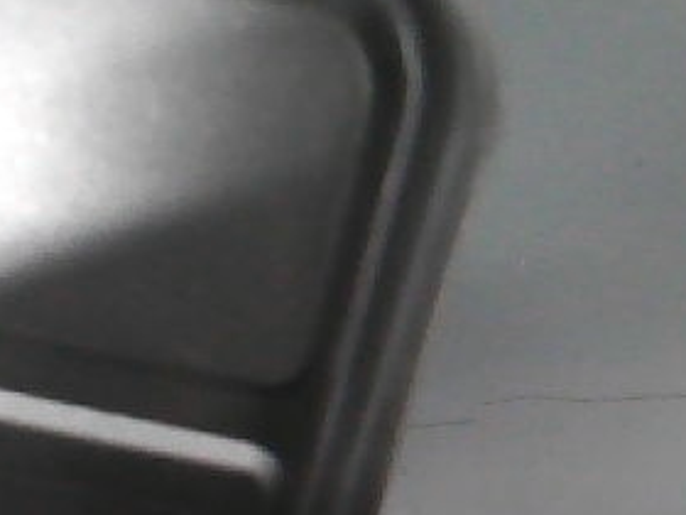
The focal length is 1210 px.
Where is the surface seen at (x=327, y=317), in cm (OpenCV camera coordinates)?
(-0.2, 0.6, 11.6)

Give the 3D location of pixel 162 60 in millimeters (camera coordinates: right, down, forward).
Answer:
(-16, -18, 108)

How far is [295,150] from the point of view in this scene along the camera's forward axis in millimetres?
111

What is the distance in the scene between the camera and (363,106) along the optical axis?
0.359 ft

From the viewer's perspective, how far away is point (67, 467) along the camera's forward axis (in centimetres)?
11.9

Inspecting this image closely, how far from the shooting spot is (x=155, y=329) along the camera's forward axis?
0.382ft

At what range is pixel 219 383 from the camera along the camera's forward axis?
118mm

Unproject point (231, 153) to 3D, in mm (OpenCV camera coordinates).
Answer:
(-10, -10, 111)

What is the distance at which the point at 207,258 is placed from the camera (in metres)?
0.11

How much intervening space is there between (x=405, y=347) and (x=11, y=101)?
42 millimetres

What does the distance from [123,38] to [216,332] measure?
0.03 metres

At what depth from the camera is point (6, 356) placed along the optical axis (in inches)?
4.63

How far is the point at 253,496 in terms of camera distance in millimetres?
119

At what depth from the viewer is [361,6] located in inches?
4.15

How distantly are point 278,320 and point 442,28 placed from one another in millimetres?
32

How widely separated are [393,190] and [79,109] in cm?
2.9
